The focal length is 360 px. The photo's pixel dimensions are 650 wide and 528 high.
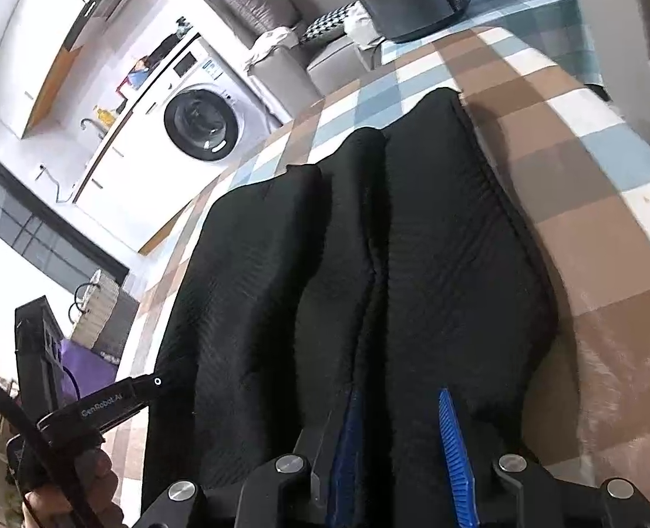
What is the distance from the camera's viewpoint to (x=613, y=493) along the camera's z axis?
0.158 ft

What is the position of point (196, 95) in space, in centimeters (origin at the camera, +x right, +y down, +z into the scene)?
(-83.2, -104.7, 197.2)

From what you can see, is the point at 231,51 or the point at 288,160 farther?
the point at 231,51

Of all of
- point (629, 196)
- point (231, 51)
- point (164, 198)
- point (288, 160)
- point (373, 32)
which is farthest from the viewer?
point (164, 198)

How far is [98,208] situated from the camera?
9.509 ft

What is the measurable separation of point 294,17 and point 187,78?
0.793 meters

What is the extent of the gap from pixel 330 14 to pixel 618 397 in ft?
7.414

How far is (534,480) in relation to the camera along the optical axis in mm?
59

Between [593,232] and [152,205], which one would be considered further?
[152,205]

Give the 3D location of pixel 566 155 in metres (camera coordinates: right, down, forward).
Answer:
(0.169, -0.086, 0.212)

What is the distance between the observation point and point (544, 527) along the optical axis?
0.149 ft

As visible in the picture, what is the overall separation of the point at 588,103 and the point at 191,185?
2816 mm

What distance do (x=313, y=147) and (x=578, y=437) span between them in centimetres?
47.8

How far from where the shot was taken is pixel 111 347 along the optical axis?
5.257 ft

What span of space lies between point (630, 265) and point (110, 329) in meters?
1.923

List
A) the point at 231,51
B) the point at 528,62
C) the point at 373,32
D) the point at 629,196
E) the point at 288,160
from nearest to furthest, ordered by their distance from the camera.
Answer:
the point at 629,196 → the point at 528,62 → the point at 288,160 → the point at 373,32 → the point at 231,51

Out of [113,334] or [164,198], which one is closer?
[113,334]

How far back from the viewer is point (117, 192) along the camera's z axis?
2778 millimetres

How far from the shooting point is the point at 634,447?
95 mm

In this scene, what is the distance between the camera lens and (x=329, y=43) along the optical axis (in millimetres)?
1785

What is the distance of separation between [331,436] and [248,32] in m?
2.390

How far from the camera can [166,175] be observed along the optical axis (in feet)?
8.595

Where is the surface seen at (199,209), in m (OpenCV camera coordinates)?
(-0.265, -0.117, 0.722)
